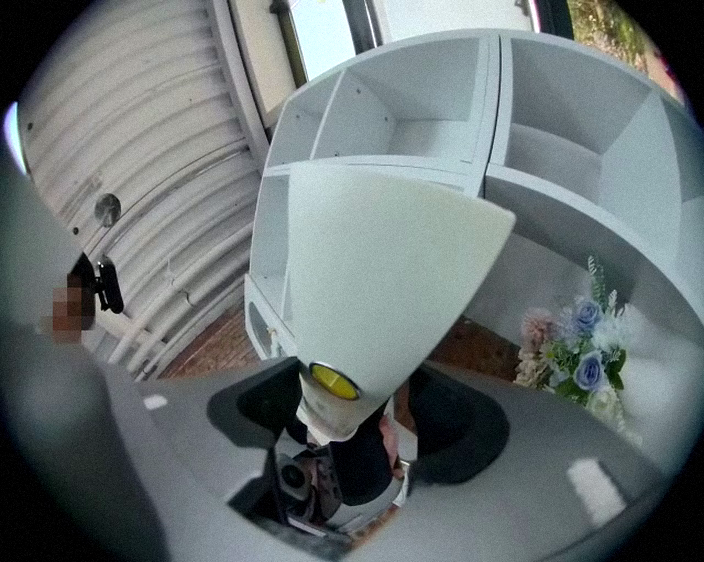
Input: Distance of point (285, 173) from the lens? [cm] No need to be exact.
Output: 37 cm
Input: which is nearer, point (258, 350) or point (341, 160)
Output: Point (341, 160)
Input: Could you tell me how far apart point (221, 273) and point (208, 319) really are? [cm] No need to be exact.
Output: 42 cm
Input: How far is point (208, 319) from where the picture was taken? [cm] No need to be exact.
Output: 104 cm
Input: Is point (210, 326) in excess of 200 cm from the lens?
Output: No
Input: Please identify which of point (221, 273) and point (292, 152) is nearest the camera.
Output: Point (292, 152)
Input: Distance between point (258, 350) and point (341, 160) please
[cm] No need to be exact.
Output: 71 cm
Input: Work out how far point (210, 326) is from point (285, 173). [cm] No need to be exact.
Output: 135 cm
